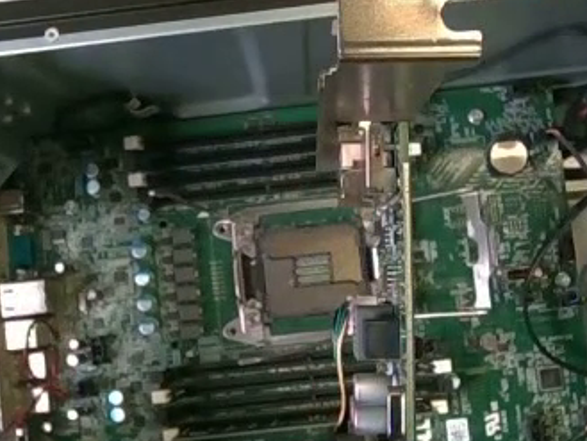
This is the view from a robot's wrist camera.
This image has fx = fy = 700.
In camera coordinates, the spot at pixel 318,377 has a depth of 14.8 in.
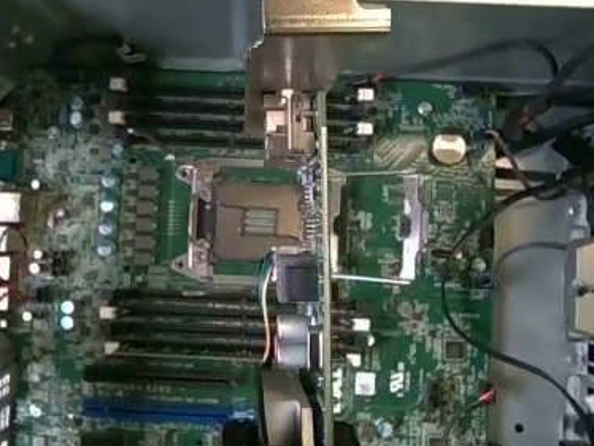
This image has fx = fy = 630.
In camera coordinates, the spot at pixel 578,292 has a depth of 12.2 in.
